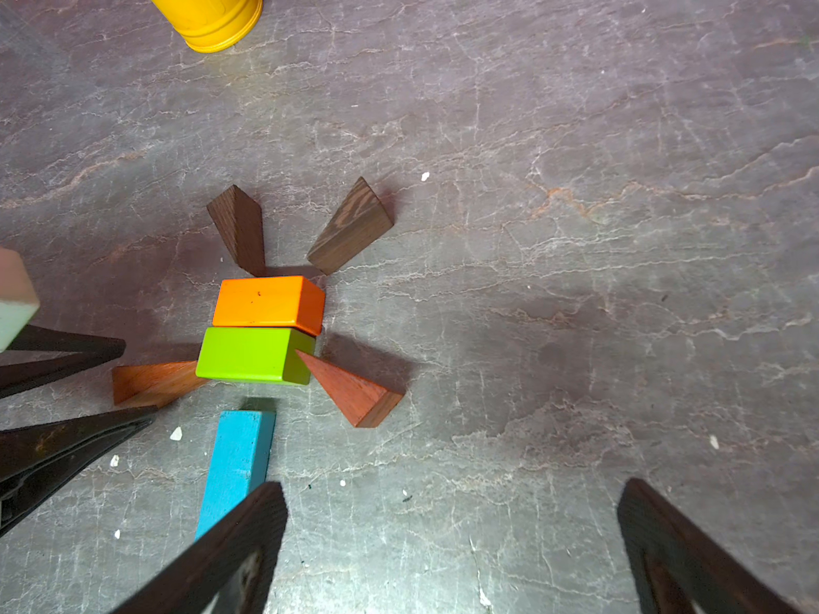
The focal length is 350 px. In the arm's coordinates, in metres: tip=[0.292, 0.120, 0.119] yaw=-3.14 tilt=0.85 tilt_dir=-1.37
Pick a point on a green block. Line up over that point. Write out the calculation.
Green block: at (245, 354)
Where the gripper would land: (490, 477)
Offset right in the picture ~ -0.143 m
Offset up in the picture ~ 0.061 m
Picture right, in the arm's axes = (cos(yaw), sin(yaw)) = (cos(-3.14), sin(-3.14)) = (-1.000, -0.002)
Picture up, in the arm's axes = (-sin(yaw), cos(yaw)) = (0.002, -1.000)
Move = offset right * picture right + offset up * picture up = -0.143 * (-1.000, -0.002) + 0.061 * (0.002, -1.000) = (0.143, -0.061) m
Target = tip + move = (0.292, 0.120) + (0.143, -0.061) = (0.435, 0.059) m
Distance to move = sqrt(0.143**2 + (-0.061)**2) = 0.155 m
Lined up before the move (within 0.02 m)? 0.155 >= 0.02, so no
